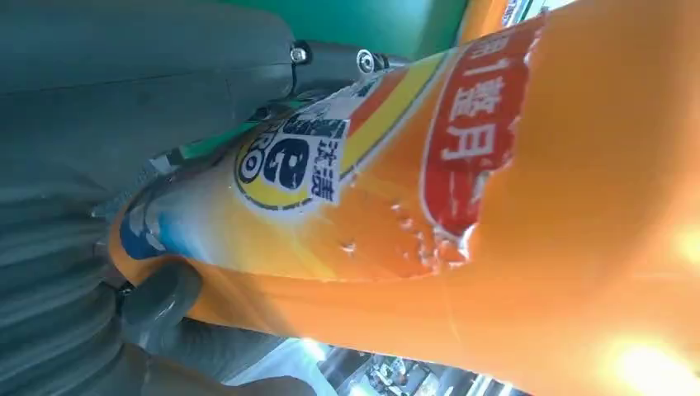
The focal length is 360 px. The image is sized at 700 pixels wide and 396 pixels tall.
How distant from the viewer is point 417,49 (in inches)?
18.34

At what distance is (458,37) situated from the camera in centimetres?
51.6

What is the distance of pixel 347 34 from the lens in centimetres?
34.5
